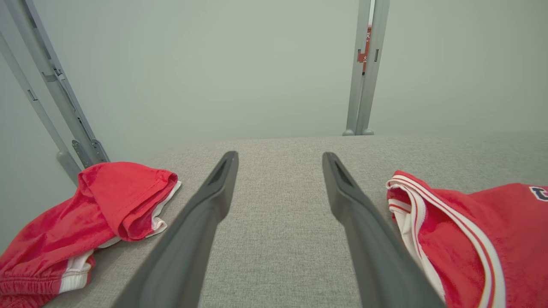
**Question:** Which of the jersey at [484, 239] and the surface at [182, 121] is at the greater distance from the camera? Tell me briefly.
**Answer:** The surface at [182, 121] is deeper.

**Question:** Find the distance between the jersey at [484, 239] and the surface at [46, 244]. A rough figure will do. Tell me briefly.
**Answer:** roughly 41 centimetres

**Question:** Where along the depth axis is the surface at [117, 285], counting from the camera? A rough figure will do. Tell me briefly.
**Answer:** 20 centimetres.

